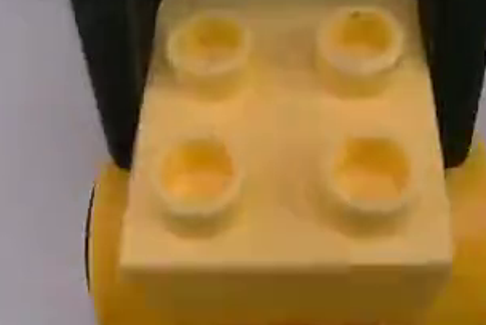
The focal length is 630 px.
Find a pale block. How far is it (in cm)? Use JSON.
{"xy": [285, 146], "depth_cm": 6.7}
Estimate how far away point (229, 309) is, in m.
0.069
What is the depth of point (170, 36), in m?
0.073
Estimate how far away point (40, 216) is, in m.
0.120
